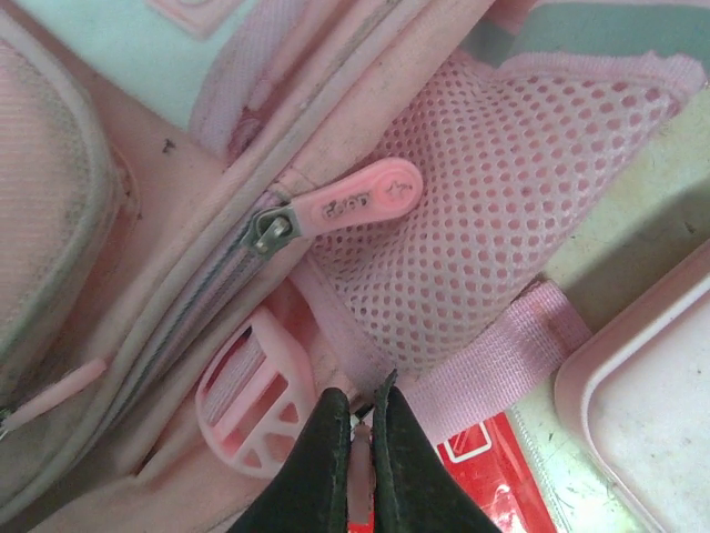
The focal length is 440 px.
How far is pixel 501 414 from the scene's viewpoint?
13.2 cm

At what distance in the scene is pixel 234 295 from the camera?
0.363 ft

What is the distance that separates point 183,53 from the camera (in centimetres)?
10.3

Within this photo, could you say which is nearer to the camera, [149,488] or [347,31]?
[347,31]

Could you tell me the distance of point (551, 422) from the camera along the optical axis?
5.32 inches

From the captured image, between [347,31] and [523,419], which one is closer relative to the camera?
[347,31]

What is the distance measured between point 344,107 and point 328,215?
26 mm

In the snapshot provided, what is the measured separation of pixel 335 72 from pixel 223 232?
0.146 ft

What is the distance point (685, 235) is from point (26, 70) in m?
0.19

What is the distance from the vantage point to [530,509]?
12.8 cm

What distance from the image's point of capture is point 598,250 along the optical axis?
138mm

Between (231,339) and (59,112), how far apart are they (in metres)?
0.07

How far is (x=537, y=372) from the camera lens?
13.1cm

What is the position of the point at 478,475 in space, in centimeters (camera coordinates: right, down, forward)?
(3.8, 6.3, 13.0)

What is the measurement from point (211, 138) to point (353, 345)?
6.2cm

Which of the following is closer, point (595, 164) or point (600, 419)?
point (595, 164)

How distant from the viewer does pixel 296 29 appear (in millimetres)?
98

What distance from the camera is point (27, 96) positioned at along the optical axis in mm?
110

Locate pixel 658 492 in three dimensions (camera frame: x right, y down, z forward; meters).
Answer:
(0.083, 0.061, 0.116)

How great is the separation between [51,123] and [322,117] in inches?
2.78

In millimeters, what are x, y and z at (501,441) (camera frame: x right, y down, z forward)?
(46, 53, 131)
